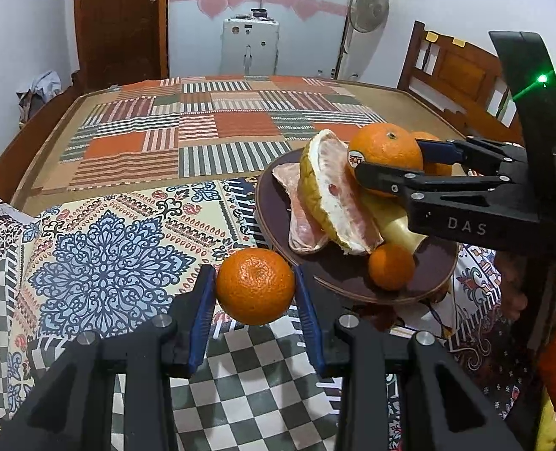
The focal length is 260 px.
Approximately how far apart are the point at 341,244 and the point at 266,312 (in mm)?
76

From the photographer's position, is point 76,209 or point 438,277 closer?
point 438,277

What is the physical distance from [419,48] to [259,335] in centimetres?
180.4

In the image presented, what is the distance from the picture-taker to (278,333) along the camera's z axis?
6.27 inches

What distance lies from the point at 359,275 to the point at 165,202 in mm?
181

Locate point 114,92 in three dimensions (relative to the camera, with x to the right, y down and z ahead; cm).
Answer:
(-71.1, -57.7, 86.0)

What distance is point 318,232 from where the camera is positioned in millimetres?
185

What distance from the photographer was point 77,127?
64.1 cm

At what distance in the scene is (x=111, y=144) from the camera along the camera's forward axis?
591 millimetres

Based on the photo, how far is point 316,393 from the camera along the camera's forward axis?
0.435 ft

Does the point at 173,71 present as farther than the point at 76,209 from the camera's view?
Yes

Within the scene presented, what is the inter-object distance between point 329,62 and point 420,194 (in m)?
2.300

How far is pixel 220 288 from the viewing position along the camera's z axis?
107 mm

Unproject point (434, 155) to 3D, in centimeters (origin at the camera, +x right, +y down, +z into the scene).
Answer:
(13.3, -5.6, 18.5)

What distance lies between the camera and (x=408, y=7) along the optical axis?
1105mm

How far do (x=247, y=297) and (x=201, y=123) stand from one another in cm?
72.3

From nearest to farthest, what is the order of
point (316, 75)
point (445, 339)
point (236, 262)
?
1. point (236, 262)
2. point (445, 339)
3. point (316, 75)

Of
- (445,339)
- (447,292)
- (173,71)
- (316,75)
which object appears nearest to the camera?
(445,339)

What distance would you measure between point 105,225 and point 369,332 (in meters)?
0.226

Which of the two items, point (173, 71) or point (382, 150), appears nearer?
point (382, 150)

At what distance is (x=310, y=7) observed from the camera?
1.497 metres

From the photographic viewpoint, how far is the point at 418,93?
52.51 inches

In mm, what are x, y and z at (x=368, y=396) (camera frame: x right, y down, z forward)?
(22, 40, 48)
